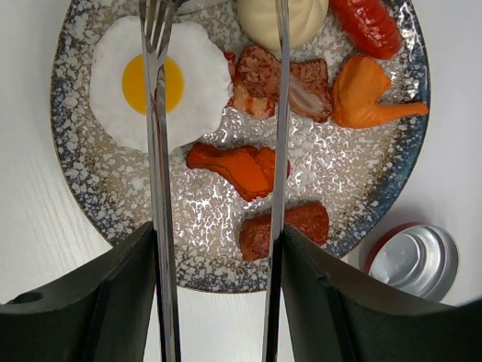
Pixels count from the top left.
What is the projected distance from the fingertips to the fried egg along the approach direction? Use a full sentence.
In the gripper's forward direction, the gap from the tips to the fried egg measures 121 mm.
Are the gripper and the fried egg aligned to within 29 mm? True or false?
True
How much does the wrist need to advance for the fingertips to be even with the sausage at (365, 18)? Use a full sentence.
For the fingertips to be even with the sausage at (365, 18), the arm must advance 156 mm.
Tell me whether the sausage at (365, 18) is left or right of the end effector. Use a full sentence.
The side of the gripper that the sausage at (365, 18) is on is the right.
The plate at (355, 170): left or right of the hand? Use a full sentence.
From the hand's current position, the plate is to the right.
